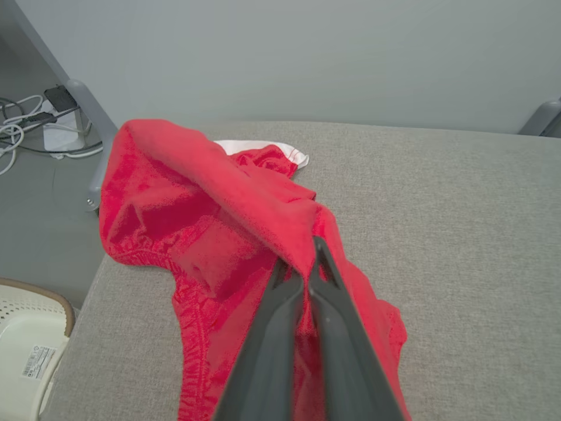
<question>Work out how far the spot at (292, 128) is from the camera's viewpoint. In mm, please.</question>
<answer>About 330 millimetres.</answer>
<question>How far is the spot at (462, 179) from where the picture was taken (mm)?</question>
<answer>It's roughly 262 millimetres from the lens.</answer>
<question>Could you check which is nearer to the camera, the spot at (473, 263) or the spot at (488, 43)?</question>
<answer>The spot at (473, 263), by the look of it.</answer>
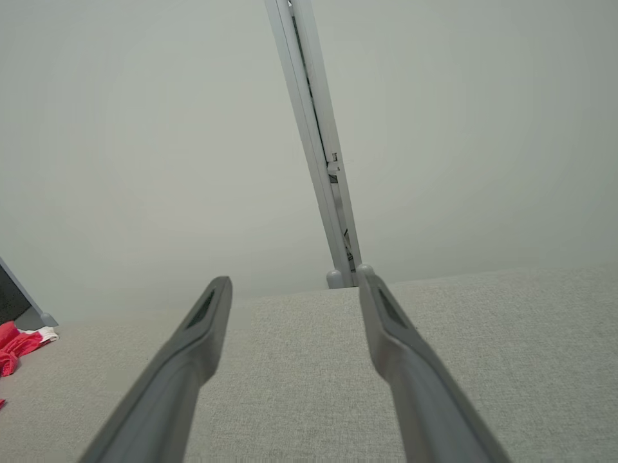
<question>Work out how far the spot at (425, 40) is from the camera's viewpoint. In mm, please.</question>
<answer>About 529 millimetres.</answer>
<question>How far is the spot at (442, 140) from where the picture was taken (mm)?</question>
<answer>It's roughly 599 millimetres from the lens.</answer>
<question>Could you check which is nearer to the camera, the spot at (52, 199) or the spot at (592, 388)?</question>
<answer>The spot at (592, 388), by the look of it.</answer>
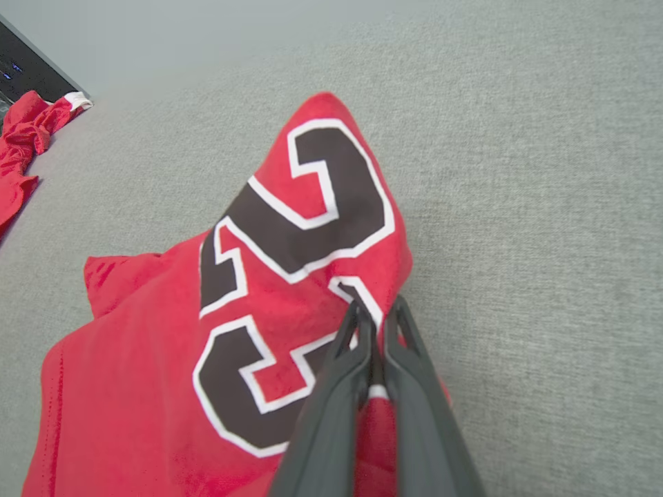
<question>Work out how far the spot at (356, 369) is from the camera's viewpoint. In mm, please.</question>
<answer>About 72 millimetres.</answer>
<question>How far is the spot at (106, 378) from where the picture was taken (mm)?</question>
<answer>It's roughly 172 millimetres from the lens.</answer>
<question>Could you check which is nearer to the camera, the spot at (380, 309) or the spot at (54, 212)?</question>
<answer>The spot at (380, 309), by the look of it.</answer>
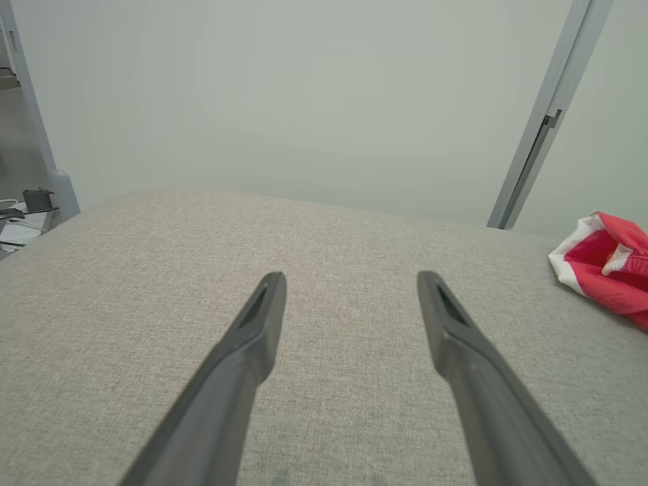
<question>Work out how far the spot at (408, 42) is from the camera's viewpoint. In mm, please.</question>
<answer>About 555 millimetres.</answer>
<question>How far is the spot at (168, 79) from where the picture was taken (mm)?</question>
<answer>It's roughly 634 millimetres from the lens.</answer>
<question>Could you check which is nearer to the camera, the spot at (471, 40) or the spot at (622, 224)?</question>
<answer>The spot at (622, 224), by the look of it.</answer>
